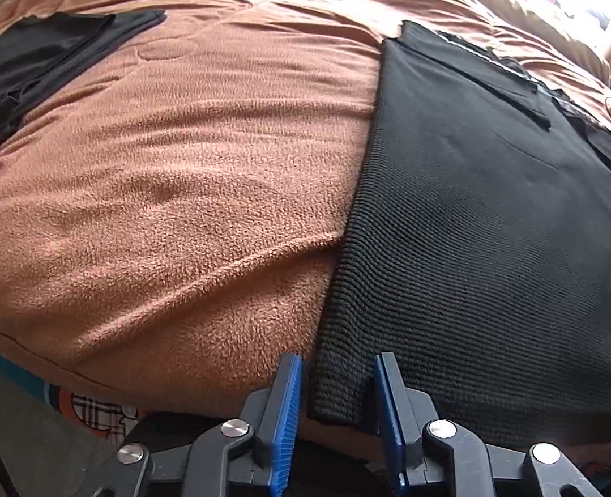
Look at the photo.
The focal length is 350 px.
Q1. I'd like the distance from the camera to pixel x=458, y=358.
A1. around 12.0 centimeters

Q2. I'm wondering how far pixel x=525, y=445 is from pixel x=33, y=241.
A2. around 22.4 centimeters

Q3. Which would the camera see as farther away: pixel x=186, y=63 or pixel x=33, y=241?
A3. pixel x=186, y=63

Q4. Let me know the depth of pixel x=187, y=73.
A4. around 22.8 centimeters

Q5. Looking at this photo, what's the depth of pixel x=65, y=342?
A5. around 10.8 centimeters

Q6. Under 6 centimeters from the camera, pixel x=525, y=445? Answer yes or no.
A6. no

